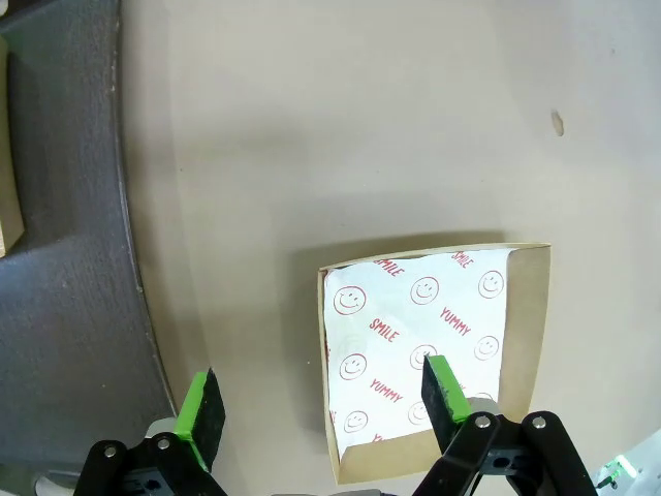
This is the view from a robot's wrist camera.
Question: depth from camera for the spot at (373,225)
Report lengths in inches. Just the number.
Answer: 8.1

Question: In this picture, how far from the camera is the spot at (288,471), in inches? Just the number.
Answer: 9.3

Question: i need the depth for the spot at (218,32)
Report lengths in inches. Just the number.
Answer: 6.9

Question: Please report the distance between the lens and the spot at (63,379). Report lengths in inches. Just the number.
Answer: 7.7

